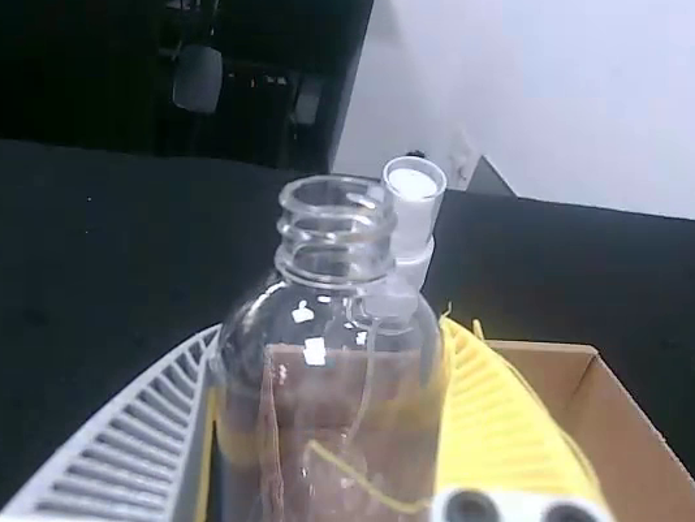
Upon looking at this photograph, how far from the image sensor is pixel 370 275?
0.332 feet

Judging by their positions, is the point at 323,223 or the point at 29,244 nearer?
the point at 323,223

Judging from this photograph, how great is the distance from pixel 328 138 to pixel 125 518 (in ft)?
5.54

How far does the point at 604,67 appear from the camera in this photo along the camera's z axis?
1.07 m

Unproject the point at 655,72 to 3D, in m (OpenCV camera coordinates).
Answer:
(0.493, -0.303, 0.965)

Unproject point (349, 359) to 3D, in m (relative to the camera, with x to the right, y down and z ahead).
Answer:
(0.000, 0.017, 0.100)

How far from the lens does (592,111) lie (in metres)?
1.10

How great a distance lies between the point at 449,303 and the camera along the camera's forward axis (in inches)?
14.77

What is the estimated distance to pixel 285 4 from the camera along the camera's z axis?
1416 mm

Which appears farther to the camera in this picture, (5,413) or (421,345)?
(5,413)

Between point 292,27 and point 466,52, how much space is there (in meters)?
0.47

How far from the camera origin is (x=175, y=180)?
426mm

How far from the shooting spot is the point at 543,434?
94 millimetres

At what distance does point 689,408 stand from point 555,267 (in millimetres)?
130

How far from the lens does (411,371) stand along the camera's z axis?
103 millimetres

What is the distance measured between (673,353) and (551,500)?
13.96 inches

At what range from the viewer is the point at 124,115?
626mm

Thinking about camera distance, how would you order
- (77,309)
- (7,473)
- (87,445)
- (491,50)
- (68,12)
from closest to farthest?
(87,445) < (7,473) < (77,309) < (68,12) < (491,50)

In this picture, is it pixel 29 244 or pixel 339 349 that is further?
pixel 29 244

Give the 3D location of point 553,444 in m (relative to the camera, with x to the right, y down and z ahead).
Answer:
(0.031, 0.027, 0.092)

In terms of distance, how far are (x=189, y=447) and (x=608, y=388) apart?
228 millimetres

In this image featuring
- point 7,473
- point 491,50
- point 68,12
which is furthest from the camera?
point 491,50
